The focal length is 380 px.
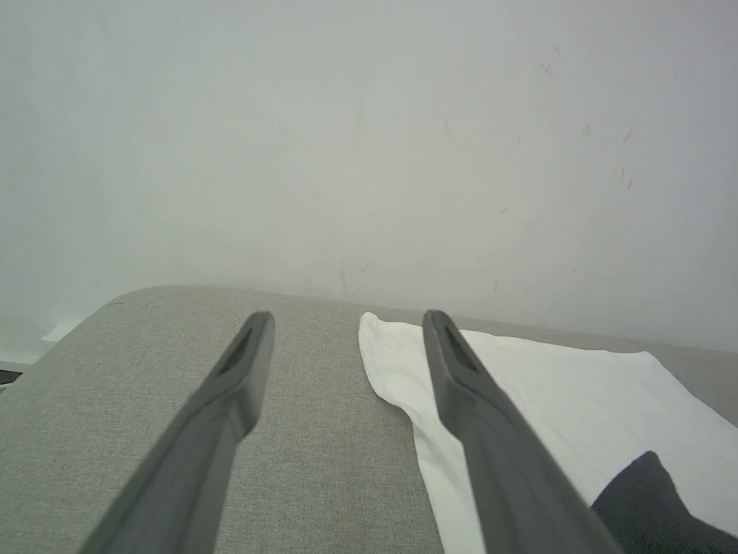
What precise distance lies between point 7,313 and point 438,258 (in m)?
0.82

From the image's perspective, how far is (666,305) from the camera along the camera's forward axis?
0.69 m

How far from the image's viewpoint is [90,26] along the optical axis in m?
0.46

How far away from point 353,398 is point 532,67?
0.48 m

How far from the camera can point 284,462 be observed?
267 mm

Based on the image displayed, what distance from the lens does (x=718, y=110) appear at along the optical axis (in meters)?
0.52

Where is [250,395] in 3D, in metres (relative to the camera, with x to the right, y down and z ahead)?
(-0.025, 0.025, 0.079)

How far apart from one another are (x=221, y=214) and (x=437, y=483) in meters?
0.50

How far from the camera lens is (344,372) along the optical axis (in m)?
0.36

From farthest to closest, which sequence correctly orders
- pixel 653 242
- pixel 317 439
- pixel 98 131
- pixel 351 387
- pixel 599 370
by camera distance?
pixel 653 242
pixel 98 131
pixel 599 370
pixel 351 387
pixel 317 439

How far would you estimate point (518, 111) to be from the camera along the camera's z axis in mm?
524

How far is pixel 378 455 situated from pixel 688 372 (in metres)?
0.41

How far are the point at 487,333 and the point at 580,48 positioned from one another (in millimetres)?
393

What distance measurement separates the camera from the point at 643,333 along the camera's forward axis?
0.71m

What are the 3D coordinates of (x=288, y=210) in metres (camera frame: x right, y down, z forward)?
(-0.129, -0.105, 0.595)

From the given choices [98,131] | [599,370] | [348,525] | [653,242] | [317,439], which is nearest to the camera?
[348,525]

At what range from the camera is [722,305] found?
69.0cm

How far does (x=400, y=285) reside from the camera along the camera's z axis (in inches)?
25.99

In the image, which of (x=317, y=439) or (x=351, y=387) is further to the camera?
(x=351, y=387)

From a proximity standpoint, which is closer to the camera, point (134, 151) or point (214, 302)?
point (214, 302)

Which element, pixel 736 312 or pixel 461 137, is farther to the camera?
pixel 736 312

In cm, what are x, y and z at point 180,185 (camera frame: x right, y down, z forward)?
(-29.3, -14.2, 57.4)

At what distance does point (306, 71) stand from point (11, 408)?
1.573 feet
